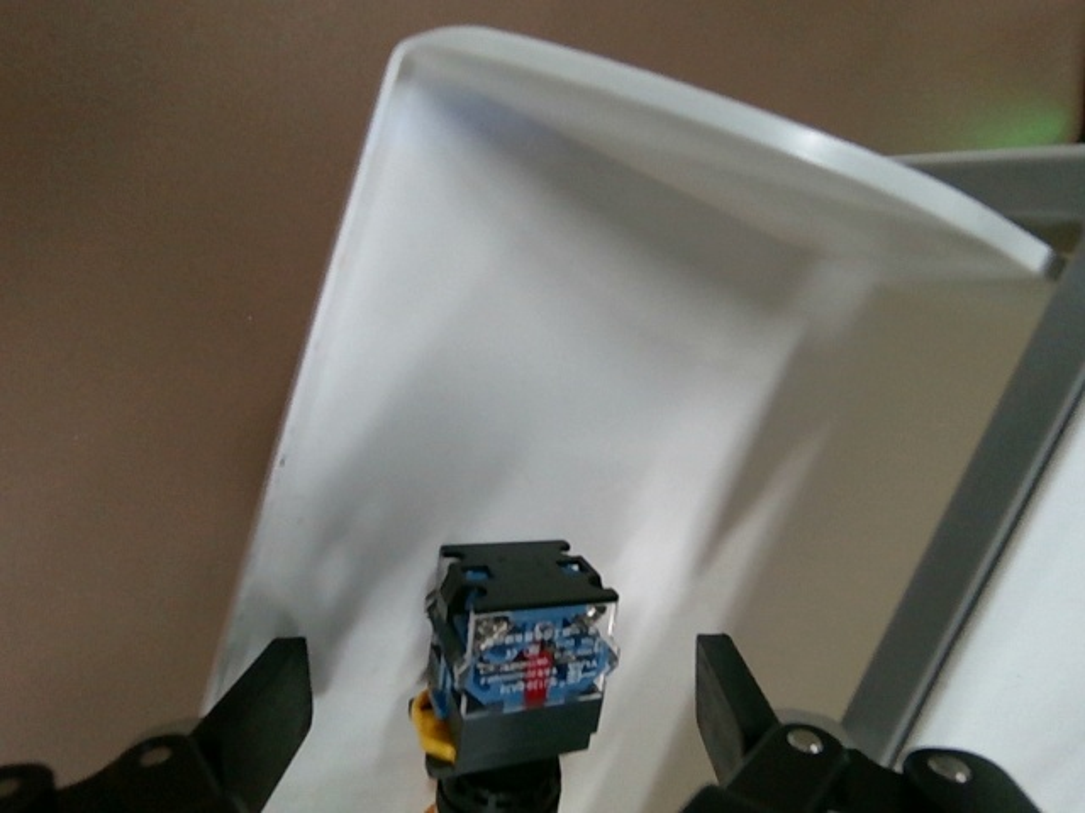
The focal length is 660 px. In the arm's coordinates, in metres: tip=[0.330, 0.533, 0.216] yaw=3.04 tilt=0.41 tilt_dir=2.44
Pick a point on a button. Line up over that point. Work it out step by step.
Button: pixel (523, 658)
Going straight down, the gripper lands at: (503, 647)
Offset right in the image: about -0.003 m
Offset up in the image: about 0.016 m
Image right, in the arm's axes = (cos(yaw), sin(yaw)) = (cos(3.04), sin(3.04)) = (-0.995, 0.101)
Image up, in the arm's axes = (-sin(yaw), cos(yaw)) = (-0.101, -0.995)
Move = offset right * image right + offset up * image up = -0.003 * (-0.995, 0.101) + 0.016 * (-0.101, -0.995) = (0.001, -0.016) m
Target = tip + move = (0.330, 0.533) + (0.001, -0.016) = (0.331, 0.517) m
Length of the move = sqrt(0.001^2 + (-0.016)^2) = 0.016 m
Lined up before moving (within 0.02 m)? 0.016 < 0.02, so yes
